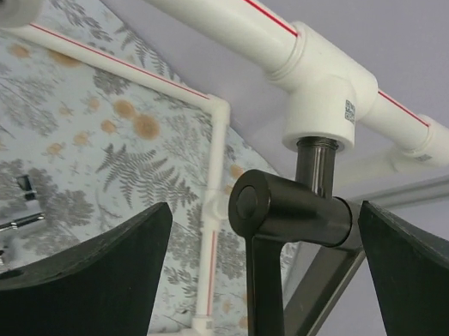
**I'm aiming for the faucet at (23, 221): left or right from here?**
Left

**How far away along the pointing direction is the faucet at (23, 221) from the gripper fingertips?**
Roughly 0.113 metres

